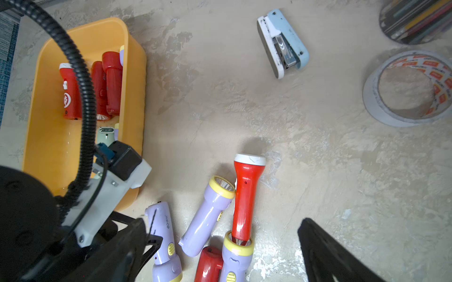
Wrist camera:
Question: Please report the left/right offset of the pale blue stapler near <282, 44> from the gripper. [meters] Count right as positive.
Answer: 0.094

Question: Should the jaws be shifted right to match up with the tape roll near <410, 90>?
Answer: yes

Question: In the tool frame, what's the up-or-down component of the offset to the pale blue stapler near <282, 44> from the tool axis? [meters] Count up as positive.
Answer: 0.103

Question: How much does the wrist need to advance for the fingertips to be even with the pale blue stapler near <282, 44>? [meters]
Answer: 0.233

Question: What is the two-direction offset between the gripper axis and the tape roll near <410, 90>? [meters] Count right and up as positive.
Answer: [0.264, 0.046]

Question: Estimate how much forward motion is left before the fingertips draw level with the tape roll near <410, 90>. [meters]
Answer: 0.169

